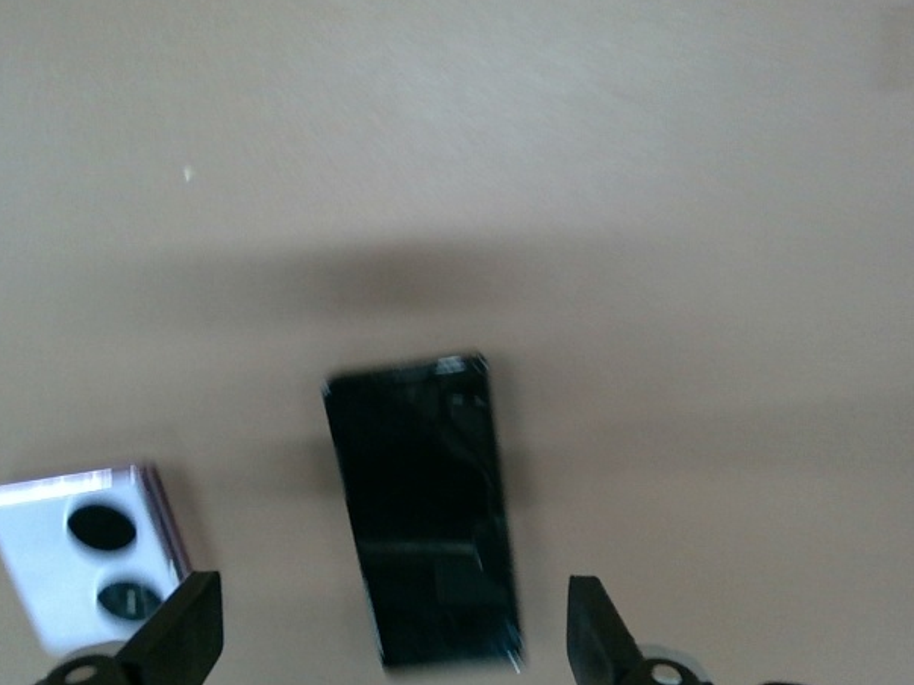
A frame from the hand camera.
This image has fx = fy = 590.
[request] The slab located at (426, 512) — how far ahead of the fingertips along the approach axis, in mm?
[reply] 99 mm
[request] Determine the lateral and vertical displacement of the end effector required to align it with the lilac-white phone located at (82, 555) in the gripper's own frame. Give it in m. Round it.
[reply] 0.15 m to the left and 0.03 m down
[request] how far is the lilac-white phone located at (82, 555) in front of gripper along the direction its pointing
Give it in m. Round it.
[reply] 0.10 m
